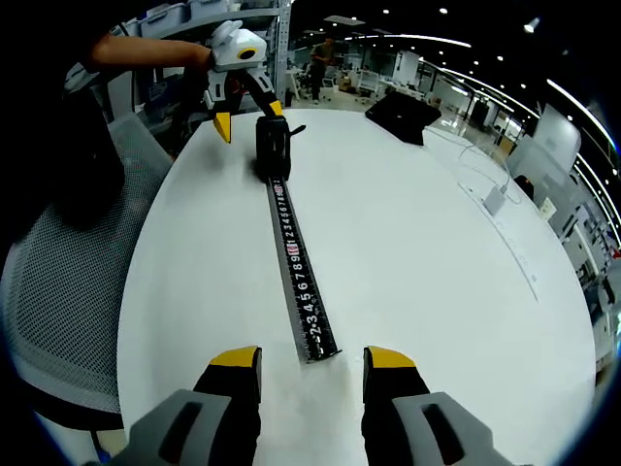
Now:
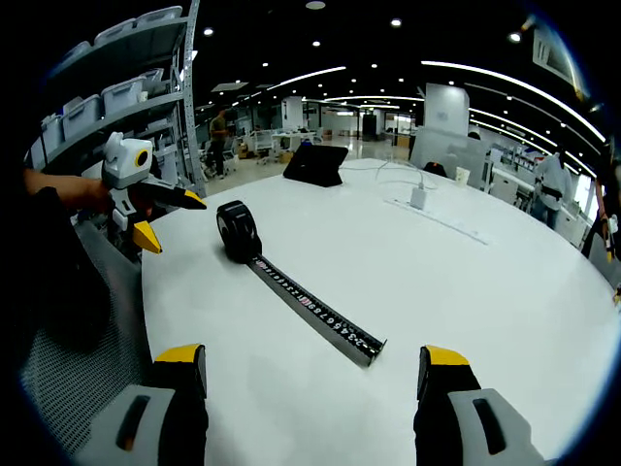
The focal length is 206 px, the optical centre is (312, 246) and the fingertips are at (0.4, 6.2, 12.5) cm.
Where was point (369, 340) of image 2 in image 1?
[326, 336]
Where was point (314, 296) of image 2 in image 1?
[305, 248]
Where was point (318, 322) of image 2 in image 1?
[288, 282]
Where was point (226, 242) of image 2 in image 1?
[257, 154]
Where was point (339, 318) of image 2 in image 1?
[313, 289]
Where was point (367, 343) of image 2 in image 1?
[322, 337]
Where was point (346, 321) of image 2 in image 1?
[318, 297]
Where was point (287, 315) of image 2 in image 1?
[268, 255]
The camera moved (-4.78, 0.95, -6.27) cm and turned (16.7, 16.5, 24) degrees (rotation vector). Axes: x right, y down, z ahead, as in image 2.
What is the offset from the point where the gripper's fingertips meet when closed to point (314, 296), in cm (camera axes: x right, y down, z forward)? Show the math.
Match in image 1: (305, 248)
Lens distortion: small
Without the rotation = (305, 248) rotated by (-16.7, -16.5, -24) degrees = (258, 327)
Parallax in x = 258 - 314 = -56 px
Pixels from centre = 258 - 312 = -54 px
Depth = (focal length * move right - pixels from centre * move ahead) / parallax = (206 * (-4.78) - (-54) * (-6.27)) / (-56) = (-984.68 - 338.58) / (-56) = -1323.26 / (-56) = 23.6 cm
Right of the camera ≈ 0.2 cm
Down from the camera ≈ 5.9 cm
Offset = (right, down, depth) - fingertips = (0.2, 5.9, 23.6) - (0.4, 6.2, 12.5) = (-0.2, -0.3, 11.1) cm
Between the fingers? no
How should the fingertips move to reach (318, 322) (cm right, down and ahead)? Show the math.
Match in image 1: (288, 282)
Lens distortion: small
Without the rotation = (288, 282) rotated by (-16.7, -16.5, -24) degrees = (254, 375)
Parallax in x = 254 - 318 = -64 px
Pixels from centre = 254 - 312 = -58 px
Depth = (focal length * move right - pixels from centre * move ahead) / parallax = (206 * (-4.78) - (-58) * (-6.27)) / (-64) = (-984.68 - 363.66) / (-64) = -1348.34 / (-64) = 21.1 cm
Right of the camera ≈ 0.6 cm
Down from the camera ≈ 8.2 cm
Offset = (right, down, depth) - fingertips = (0.6, 8.2, 21.1) - (0.4, 6.2, 12.5) = (0.2, 2.0, 8.6) cm
Between the fingers? no
